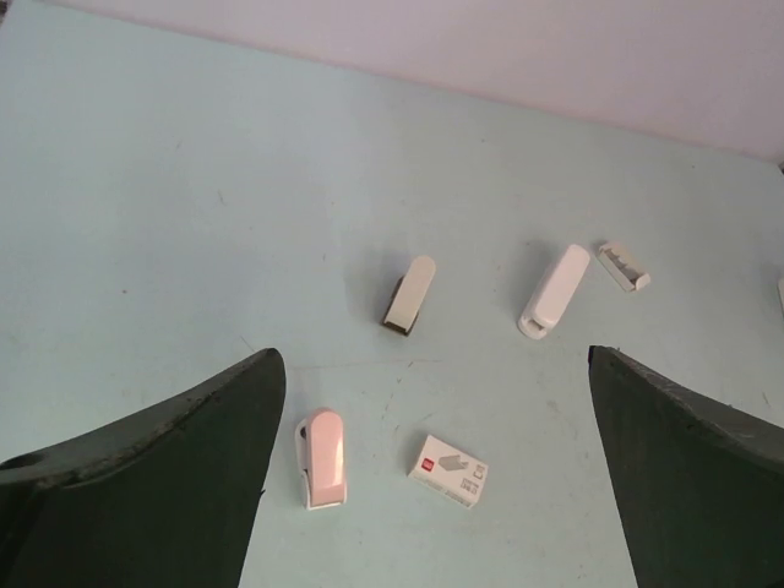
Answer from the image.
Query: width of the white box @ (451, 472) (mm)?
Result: 34
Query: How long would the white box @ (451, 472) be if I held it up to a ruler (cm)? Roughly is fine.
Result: 5
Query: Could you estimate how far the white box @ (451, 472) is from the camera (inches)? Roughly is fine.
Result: 16
